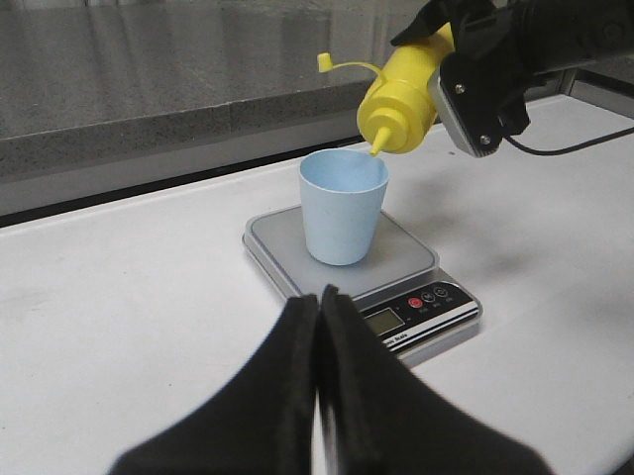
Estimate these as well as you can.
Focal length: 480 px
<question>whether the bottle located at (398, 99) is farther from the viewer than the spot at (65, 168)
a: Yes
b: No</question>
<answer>b</answer>
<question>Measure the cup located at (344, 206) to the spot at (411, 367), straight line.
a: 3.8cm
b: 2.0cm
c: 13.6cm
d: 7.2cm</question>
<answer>c</answer>
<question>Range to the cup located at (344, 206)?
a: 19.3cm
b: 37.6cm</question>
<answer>b</answer>
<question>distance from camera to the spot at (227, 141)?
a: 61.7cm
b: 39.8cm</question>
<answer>a</answer>
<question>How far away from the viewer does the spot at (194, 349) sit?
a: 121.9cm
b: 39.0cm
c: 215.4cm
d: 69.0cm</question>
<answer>b</answer>
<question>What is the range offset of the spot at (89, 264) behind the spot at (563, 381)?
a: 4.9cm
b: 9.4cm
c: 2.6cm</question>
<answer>b</answer>
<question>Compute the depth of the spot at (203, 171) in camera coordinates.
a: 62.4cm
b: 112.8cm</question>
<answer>a</answer>
